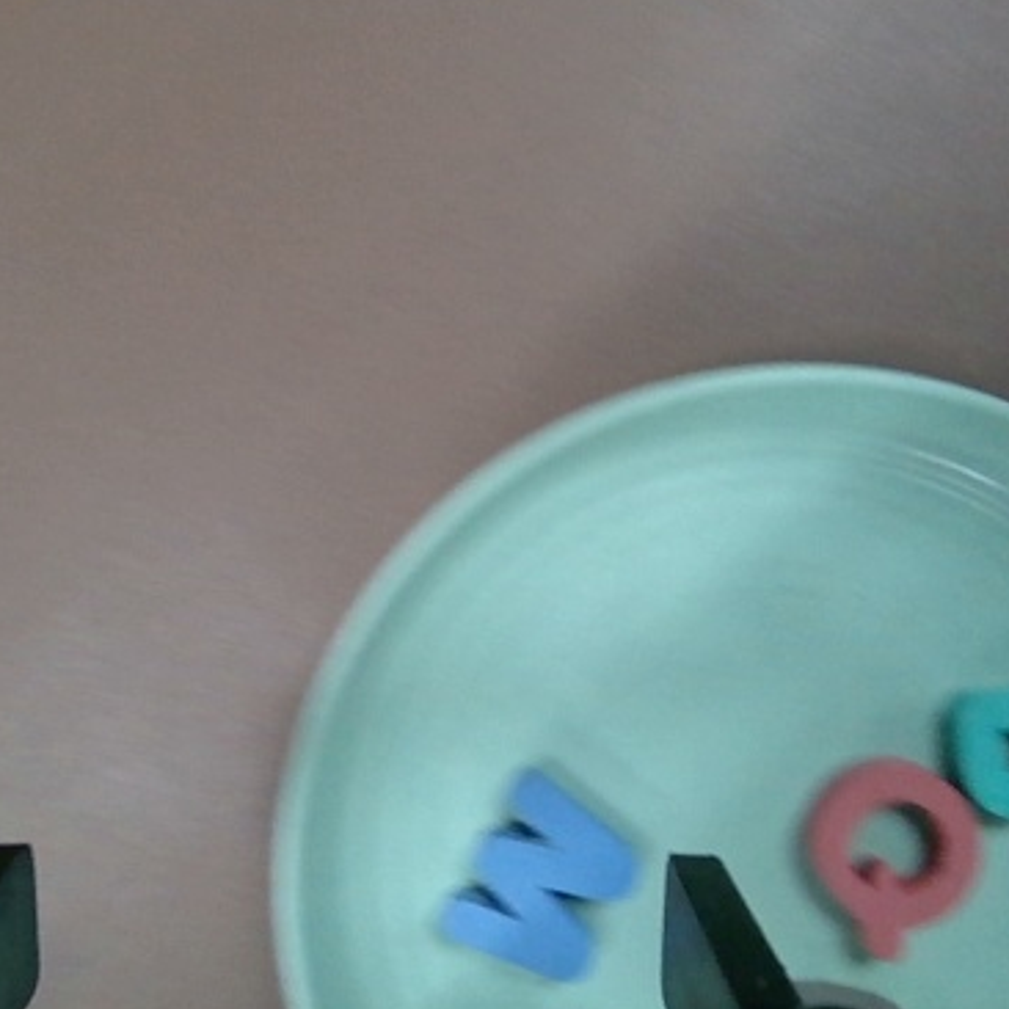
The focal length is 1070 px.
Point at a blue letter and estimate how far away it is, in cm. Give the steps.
Location: (555, 855)
Endpoints: (505, 958), (586, 811)
Size in pixels = sqrt((586 - 505)**2 + (958 - 811)**2) = 168 px
Physical size ~ 3.5 cm
Distance = focal length * physical size / size in pixels = 1070 * 3.5 / 168 = 22.3 cm
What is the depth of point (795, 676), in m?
0.223
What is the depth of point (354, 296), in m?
0.239
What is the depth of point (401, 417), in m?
0.237
